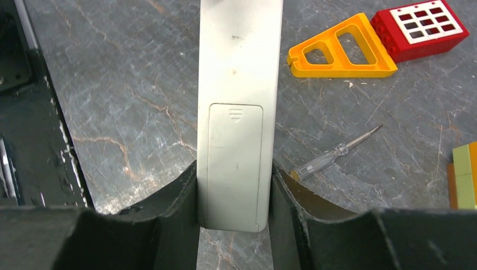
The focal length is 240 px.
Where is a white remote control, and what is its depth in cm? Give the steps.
Position in the image: (238, 84)
Edges: (198, 114), (275, 116)
Apparent size = √((275 − 198)² + (116 − 114)²) = 77 px
Real size ≈ 3.4 cm
Distance from the camera = focal length × real size ÷ apparent size = 240 × 3.4 ÷ 77 = 10.6 cm
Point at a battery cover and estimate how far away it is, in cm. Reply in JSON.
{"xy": [234, 157], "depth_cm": 11.2}
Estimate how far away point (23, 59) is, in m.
0.30
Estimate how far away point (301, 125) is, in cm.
28.8
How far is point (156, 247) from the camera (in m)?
0.06
